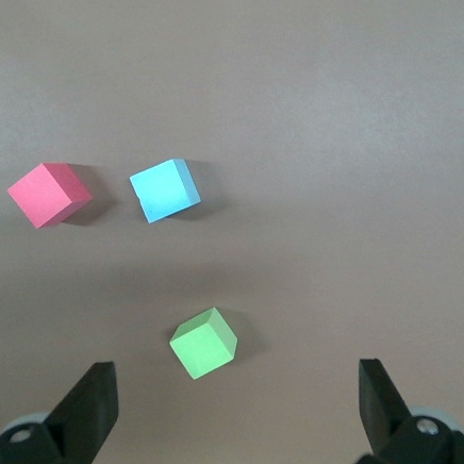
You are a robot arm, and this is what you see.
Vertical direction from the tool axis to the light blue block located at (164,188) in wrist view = Up.
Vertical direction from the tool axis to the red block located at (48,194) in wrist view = Up.
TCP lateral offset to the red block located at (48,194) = Left 0.252 m.
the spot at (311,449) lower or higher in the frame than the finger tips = Lower.
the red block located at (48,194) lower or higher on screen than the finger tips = Higher.
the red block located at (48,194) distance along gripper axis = 0.346 m.
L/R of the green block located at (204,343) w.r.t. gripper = Left.
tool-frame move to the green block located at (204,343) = Left 0.063 m, down 0.141 m, forward 0.339 m.
